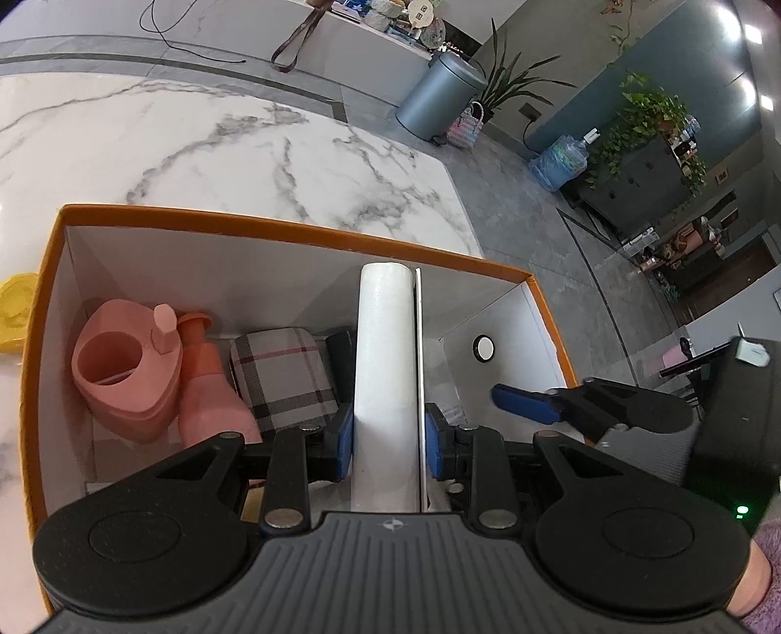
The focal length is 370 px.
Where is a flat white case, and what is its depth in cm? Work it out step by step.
Position in the image: (388, 370)
Opposite edges: (355, 387), (422, 387)
Size in pixels = 422 - 355 = 67 px
True size ≈ 2.9 cm
Distance = focal length × true size / size in pixels = 370 × 2.9 / 67 = 16.0 cm
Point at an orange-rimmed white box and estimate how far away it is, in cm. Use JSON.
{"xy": [293, 233], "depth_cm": 15.9}
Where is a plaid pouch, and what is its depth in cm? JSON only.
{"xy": [283, 375], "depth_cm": 22.1}
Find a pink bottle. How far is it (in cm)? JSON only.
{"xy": [210, 385], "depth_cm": 17.6}
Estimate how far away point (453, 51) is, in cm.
133.3
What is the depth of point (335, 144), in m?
0.413
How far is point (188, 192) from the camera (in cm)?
26.5
